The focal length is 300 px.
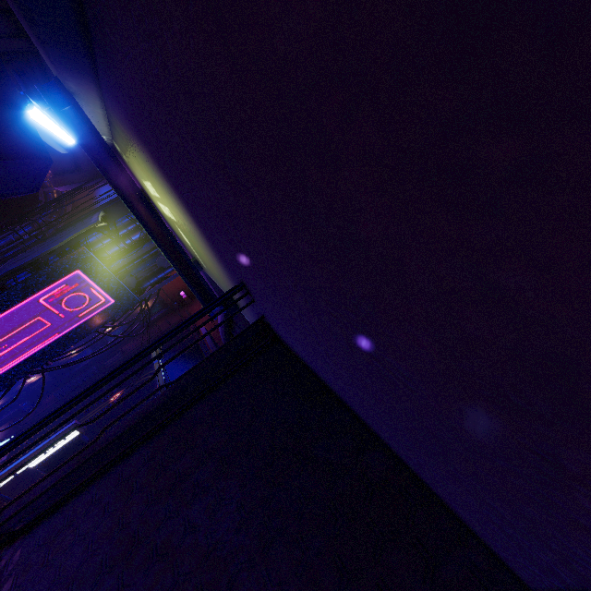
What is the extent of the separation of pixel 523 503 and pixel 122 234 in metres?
18.2

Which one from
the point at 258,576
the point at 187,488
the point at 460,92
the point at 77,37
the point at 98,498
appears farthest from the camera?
the point at 98,498

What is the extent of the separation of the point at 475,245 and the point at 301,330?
2.42 metres

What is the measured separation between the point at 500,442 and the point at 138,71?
3109 millimetres

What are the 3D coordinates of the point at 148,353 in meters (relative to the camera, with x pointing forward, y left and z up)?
(4.18, 2.08, -0.82)

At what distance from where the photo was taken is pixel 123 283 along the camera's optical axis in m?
16.0

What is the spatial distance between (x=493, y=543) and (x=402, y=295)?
2185mm

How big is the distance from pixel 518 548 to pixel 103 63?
204 inches

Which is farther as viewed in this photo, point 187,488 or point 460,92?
point 187,488

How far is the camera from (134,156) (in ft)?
22.6

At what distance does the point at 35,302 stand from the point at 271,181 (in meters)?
17.6

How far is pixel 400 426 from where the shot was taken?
2.17 m

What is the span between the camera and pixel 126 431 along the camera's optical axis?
445 cm

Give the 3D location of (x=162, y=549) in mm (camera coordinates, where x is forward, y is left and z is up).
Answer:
(3221, 1454, -2773)

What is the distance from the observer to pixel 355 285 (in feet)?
4.40

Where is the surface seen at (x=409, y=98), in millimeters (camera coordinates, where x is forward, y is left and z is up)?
(602, -232, 401)

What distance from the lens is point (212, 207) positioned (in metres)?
2.94

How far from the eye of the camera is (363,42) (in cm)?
61

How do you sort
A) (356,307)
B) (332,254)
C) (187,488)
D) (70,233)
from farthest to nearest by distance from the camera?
1. (70,233)
2. (187,488)
3. (356,307)
4. (332,254)

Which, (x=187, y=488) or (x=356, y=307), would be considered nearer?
(x=356, y=307)

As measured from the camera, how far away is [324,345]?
2.61 m

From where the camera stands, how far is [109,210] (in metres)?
14.1

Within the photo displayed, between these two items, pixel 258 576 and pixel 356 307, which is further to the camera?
pixel 258 576
